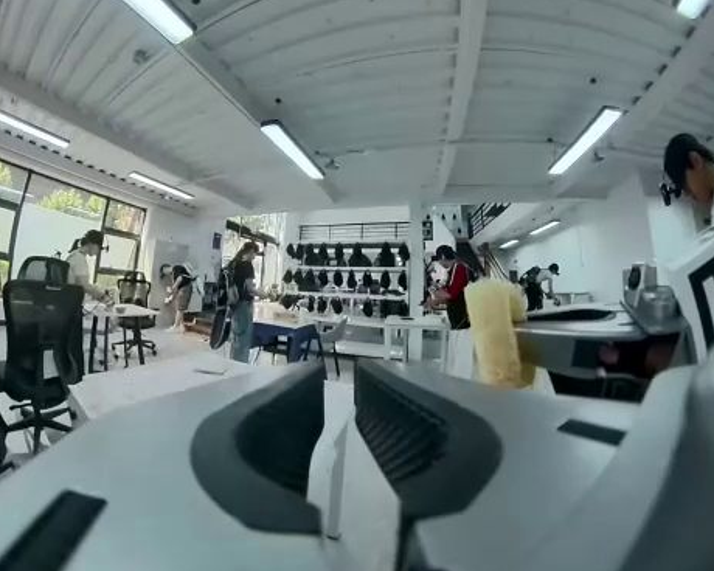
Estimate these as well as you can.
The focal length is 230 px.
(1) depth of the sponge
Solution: Around 0.16 m.
